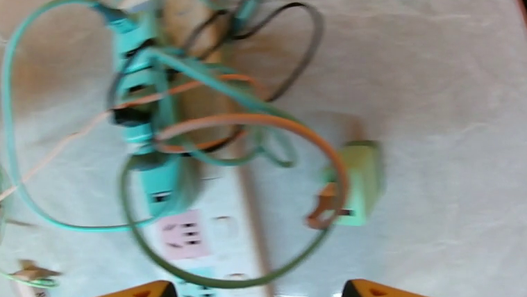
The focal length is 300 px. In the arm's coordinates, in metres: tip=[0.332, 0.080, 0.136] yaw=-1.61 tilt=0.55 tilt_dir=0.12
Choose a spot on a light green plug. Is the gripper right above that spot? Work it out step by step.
Light green plug: pixel (360, 183)
Going straight down, the gripper lands at: (277, 216)
Gap right in the image ≈ 0.053 m
Gap up in the image ≈ 0.027 m
Image right, in the arm's axes = (cos(yaw), sin(yaw)) = (cos(-1.61), sin(-1.61)) = (-0.039, -0.999)
Image up, in the arm's axes = (-sin(yaw), cos(yaw)) = (0.999, -0.039)
Move = gap right · image right + gap up · image up = 0.053 · (-0.039, -0.999) + 0.027 · (0.999, -0.039) = (0.025, -0.054) m
New position = tip + move = (0.332, 0.080) + (0.025, -0.054) = (0.357, 0.026) m
Length of the move = √(0.025² + (-0.054)²) = 0.060 m
Lined up (within 0.02 m)? 0.060 ≥ 0.02, so no
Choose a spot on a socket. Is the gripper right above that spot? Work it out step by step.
Socket: pixel (253, 225)
Going straight down, the gripper lands at: (277, 216)
Gap right in the image ≈ -0.015 m
Gap up in the image ≈ -0.003 m
Image right, in the arm's axes = (cos(yaw), sin(yaw)) = (cos(-1.61), sin(-1.61)) = (-0.039, -0.999)
Image up, in the arm's axes = (-sin(yaw), cos(yaw)) = (0.999, -0.039)
Move = gap right · image right + gap up · image up = -0.015 · (-0.039, -0.999) + (-0.003) · (0.999, -0.039) = (-0.002, 0.015) m
New position = tip + move = (0.332, 0.080) + (-0.002, 0.015) = (0.330, 0.095) m
Length of the move = √((-0.002)² + 0.015²) = 0.015 m
Lined up (within 0.02 m)? 0.015 < 0.02, so yes
